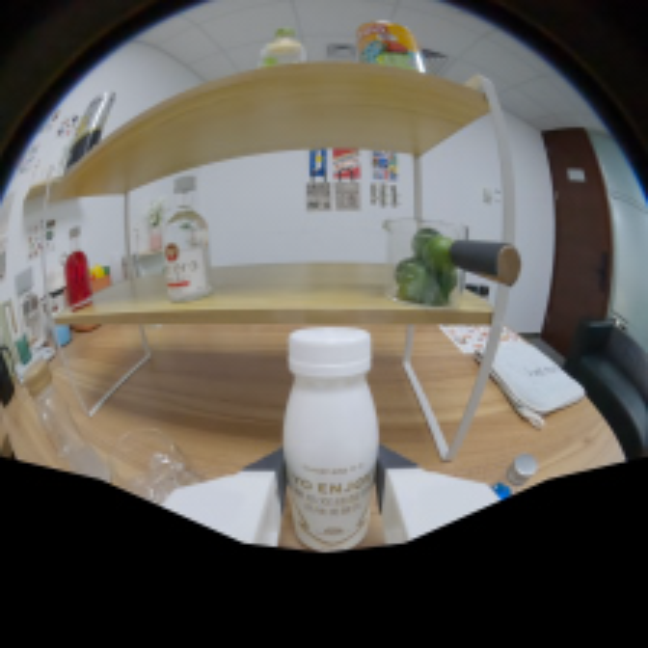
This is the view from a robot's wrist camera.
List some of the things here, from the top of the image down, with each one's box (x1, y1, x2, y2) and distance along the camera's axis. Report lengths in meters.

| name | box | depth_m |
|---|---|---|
| clear glass bottle | [165, 176, 211, 301] | 0.153 |
| glass pitcher | [382, 217, 469, 307] | 0.145 |
| green vegetable | [411, 229, 440, 260] | 0.136 |
| green vegetable | [422, 234, 454, 275] | 0.135 |
| green vegetable | [393, 257, 428, 304] | 0.150 |
| green vegetable | [437, 266, 457, 301] | 0.143 |
| green vegetable | [422, 272, 448, 307] | 0.148 |
| clear wine glass | [113, 428, 202, 503] | 0.150 |

